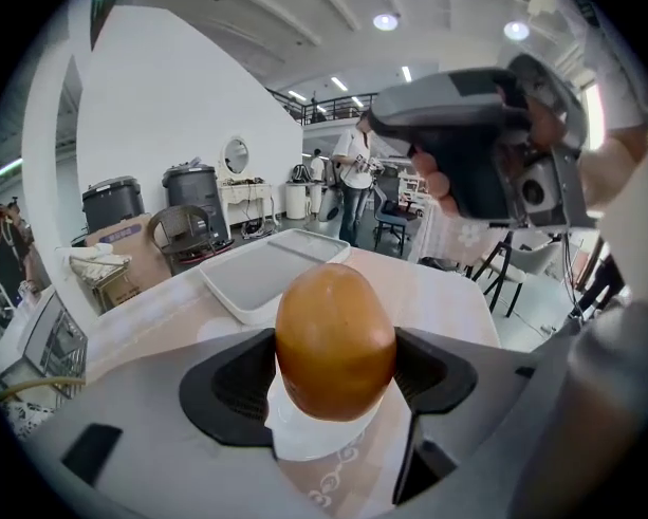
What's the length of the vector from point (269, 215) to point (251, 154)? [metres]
Straight line: 1.15 m.
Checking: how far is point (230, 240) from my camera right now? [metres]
1.87 m or so.
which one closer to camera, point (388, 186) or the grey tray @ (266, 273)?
Pretty sure it's the grey tray @ (266, 273).
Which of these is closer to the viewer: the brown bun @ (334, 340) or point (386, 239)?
The closer one is the brown bun @ (334, 340).
